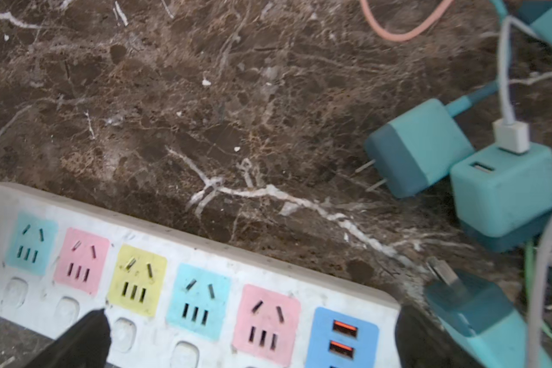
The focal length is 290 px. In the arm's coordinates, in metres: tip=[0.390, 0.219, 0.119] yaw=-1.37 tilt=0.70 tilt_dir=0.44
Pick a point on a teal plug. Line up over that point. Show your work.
Teal plug: at (480, 319)
Going straight down, the gripper lands at: (275, 279)
Error right in the picture ≈ 0.099 m
Error up in the picture ≈ -0.013 m
Picture right, in the arm's axes = (cos(yaw), sin(yaw)) = (cos(-1.37), sin(-1.37)) = (0.199, -0.980)
Picture up, in the arm's axes = (-sin(yaw), cos(yaw)) = (0.980, 0.199)
Move = error right × picture right + error up × picture up = 0.099 × (0.199, -0.980) + (-0.013) × (0.980, 0.199) = (0.007, -0.100) m
Goal = tip + move = (0.390, 0.219) + (0.007, -0.100) = (0.397, 0.119) m
Distance to move = √(0.007² + (-0.100)²) = 0.100 m
Already lined up (within 0.02 m)? 0.100 ≥ 0.02, so no
